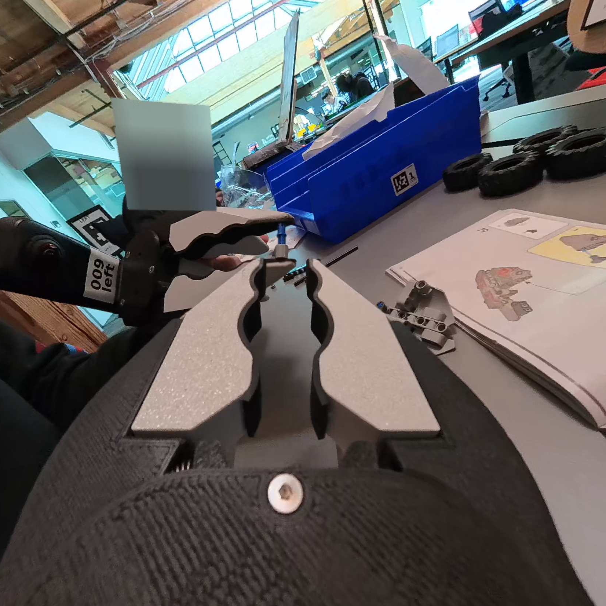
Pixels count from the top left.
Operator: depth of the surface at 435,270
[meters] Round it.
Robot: Maybe 0.27 m.
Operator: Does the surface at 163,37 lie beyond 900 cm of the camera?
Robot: No.
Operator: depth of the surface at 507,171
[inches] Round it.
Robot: Depth: 12 in.
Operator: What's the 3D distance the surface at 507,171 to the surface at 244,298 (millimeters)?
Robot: Roughly 332 mm.
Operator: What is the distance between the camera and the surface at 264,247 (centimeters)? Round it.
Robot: Maybe 23 cm.
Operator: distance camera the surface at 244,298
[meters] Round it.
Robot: Somewhere near 0.10 m.
